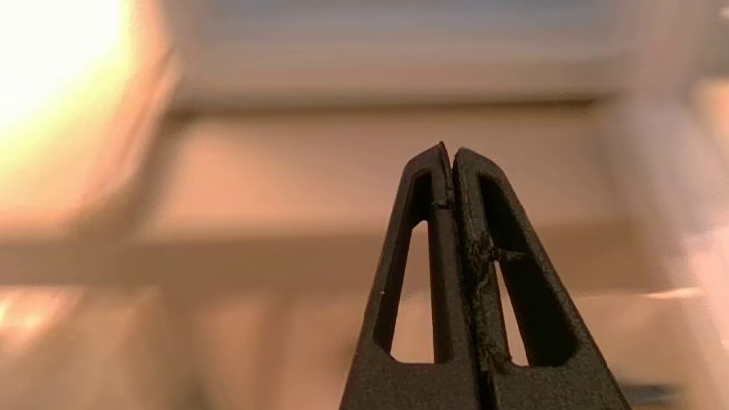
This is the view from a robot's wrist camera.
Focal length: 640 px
[request] What's the distance from my viewpoint to the surface at x=25, y=181? In mm, please.
[reply] 462mm
[request] What's the distance from my viewpoint to the surface at x=214, y=62? In mm, please.
[reply] 480mm
[request] What's the distance from my viewpoint to the surface at x=652, y=160? In mm, please.
[reply] 408mm
[request] What's the distance from my viewpoint to the surface at x=283, y=158? In mm, please.
[reply] 465mm
[request] What's the distance from my viewpoint to the surface at x=500, y=126? In mm, please.
[reply] 475mm
[request] What's the distance from my viewpoint to the surface at x=616, y=229? In mm, please.
[reply] 430mm
[request] Give me the range from the camera to the surface at x=86, y=206. In mm, please.
[reply] 433mm
